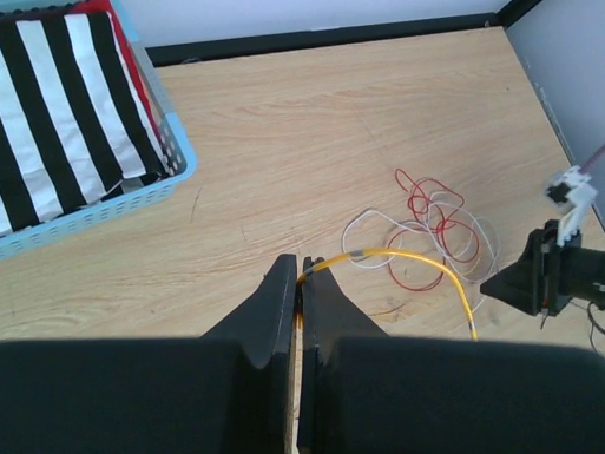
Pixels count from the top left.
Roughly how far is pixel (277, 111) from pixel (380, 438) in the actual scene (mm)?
It's about 566 mm.

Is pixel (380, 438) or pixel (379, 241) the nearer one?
Pretty sure it's pixel (380, 438).

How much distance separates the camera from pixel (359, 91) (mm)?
The depth is 634 mm.

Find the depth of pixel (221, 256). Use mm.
Looks like 495 mm.

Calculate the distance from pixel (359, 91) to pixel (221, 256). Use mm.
~308 mm

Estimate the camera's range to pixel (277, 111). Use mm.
I'd estimate 572 mm.

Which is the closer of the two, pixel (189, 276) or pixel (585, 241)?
Should be pixel (189, 276).

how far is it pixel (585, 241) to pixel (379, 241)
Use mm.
Straight line: 391 mm.

